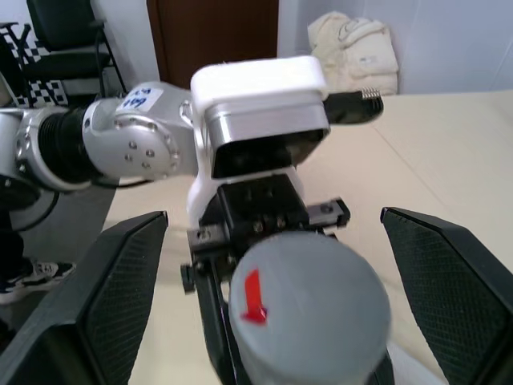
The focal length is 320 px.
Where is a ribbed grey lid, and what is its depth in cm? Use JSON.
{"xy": [323, 334], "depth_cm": 7.8}
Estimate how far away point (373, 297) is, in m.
0.089
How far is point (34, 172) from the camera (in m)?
0.240
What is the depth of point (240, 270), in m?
0.090
